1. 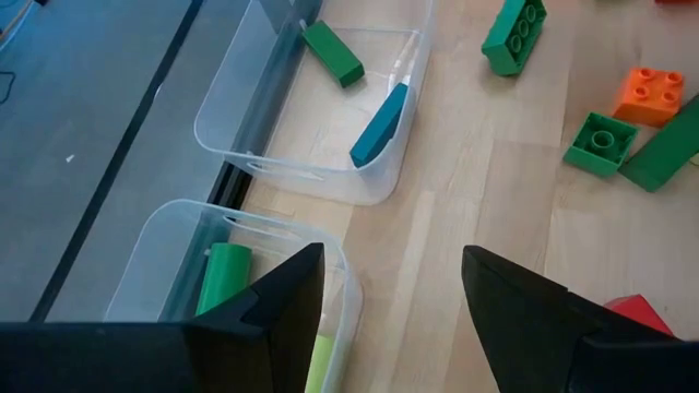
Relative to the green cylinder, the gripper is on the right.
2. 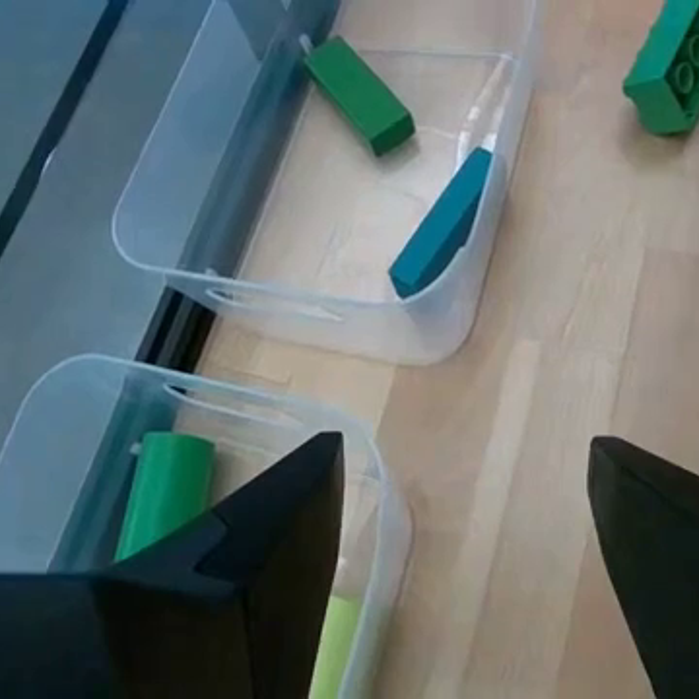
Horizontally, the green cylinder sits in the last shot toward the left.
